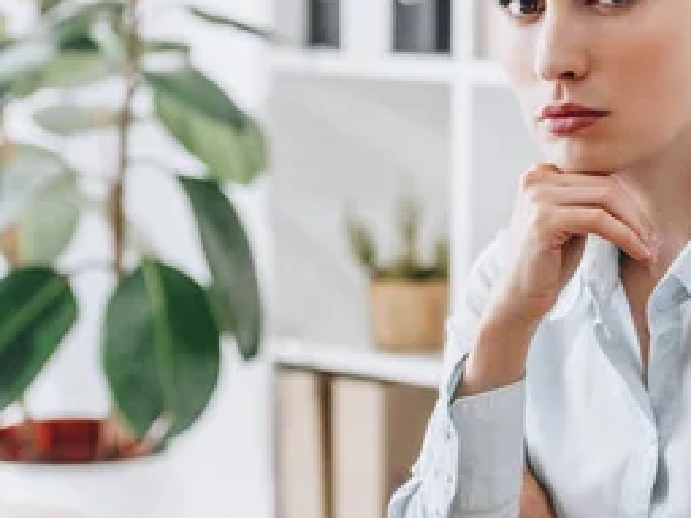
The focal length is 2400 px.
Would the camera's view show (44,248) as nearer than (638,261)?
No

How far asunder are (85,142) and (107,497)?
0.76 metres

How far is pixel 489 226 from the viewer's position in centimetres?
337

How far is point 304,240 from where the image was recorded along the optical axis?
3.61 metres

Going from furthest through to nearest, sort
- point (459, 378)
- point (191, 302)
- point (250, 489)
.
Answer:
point (250, 489) → point (191, 302) → point (459, 378)

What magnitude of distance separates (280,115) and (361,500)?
58cm

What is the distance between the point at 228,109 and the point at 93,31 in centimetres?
41

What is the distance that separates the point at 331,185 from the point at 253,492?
23.2 inches

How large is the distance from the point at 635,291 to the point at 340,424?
1.69 metres

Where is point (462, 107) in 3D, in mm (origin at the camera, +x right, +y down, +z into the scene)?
(161, -210, 3327)

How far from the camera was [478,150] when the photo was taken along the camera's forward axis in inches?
132

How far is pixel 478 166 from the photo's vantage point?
335 centimetres

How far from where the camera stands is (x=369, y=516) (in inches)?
136

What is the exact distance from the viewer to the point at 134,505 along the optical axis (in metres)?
3.38

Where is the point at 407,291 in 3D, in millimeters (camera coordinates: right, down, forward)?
(90, 47, 3482)

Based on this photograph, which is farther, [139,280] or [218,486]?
[218,486]

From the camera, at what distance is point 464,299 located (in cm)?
191

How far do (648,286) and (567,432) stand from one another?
0.42 feet

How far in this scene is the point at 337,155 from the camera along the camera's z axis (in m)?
3.61

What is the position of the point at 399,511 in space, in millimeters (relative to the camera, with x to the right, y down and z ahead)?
(41, 192, 1828)

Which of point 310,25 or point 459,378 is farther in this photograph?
point 310,25

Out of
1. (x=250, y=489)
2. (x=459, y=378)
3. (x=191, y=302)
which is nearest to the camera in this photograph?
(x=459, y=378)

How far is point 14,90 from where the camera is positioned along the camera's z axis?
3168 mm
